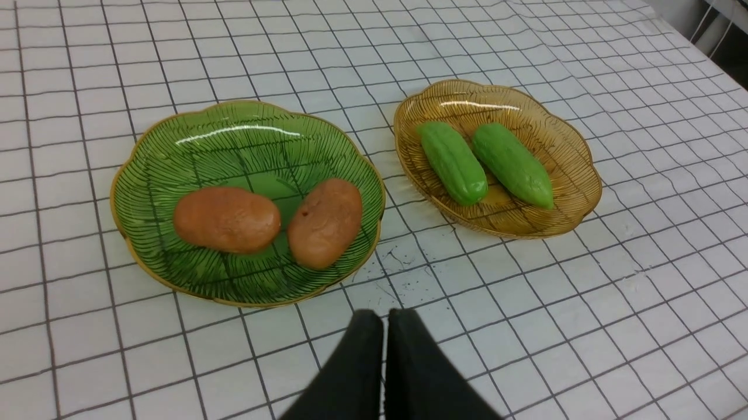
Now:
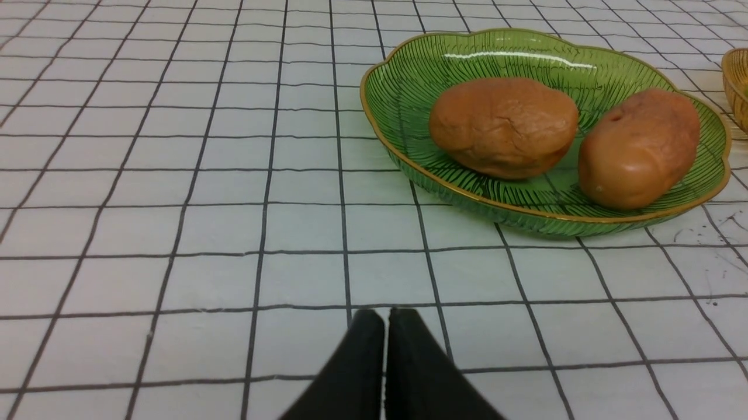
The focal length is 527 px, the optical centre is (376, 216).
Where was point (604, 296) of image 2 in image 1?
[304, 338]
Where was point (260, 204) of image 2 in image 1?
[43, 323]
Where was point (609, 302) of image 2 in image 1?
[307, 342]
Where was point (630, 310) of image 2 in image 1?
[319, 345]
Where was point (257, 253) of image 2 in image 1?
[50, 369]
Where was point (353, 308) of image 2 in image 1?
[133, 396]
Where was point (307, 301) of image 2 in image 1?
[97, 400]
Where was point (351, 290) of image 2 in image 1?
[130, 382]
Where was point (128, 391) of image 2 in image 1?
out of view
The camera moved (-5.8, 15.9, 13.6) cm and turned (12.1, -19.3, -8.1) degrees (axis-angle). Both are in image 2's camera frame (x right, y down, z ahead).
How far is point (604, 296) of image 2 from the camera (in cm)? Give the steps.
In image 1: (304, 338)
Lens distortion: small
With the camera's turn undone = (304, 338) rotated by (-12.1, 19.3, 8.1) degrees = (458, 465)
Disparity in y = 465 - 296 = 169 px
Pixels from centre = 465 - 216 = 249 px
Depth = (focal length * move down - pixels from centre * move ahead) / disparity = (527 * 15.9 - 249 * 13.6) / 169 = (8379.3 - 3386.4) / 169 = 4992.9 / 169 = 29.5 cm
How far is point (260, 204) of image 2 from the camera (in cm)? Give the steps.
In image 1: (43, 323)
Lens distortion: small
With the camera's turn undone = (43, 323) rotated by (-12.1, 19.3, 8.1) degrees = (226, 389)
Disparity in y = 389 - 204 = 185 px
Pixels from centre = 389 - 216 = 173 px
Depth = (focal length * move down - pixels from centre * move ahead) / disparity = (527 * 15.9 - 173 * 13.6) / 185 = (8379.3 - 2352.8) / 185 = 6026.5 / 185 = 32.6 cm
